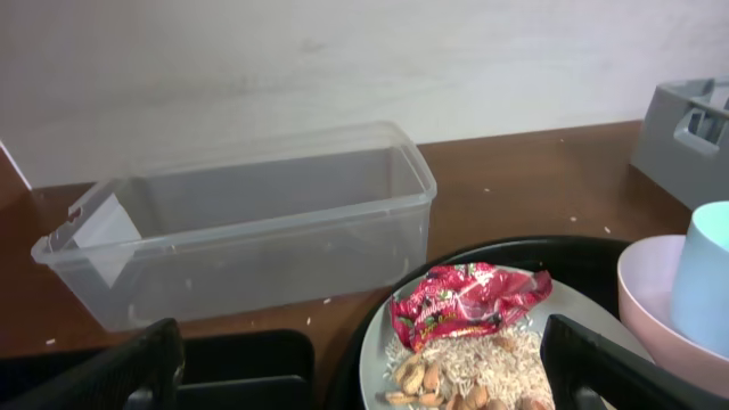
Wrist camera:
Query: gap between jaw tips and the white plate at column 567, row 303? Tell me briefly.
Result: My estimate: 250 millimetres.
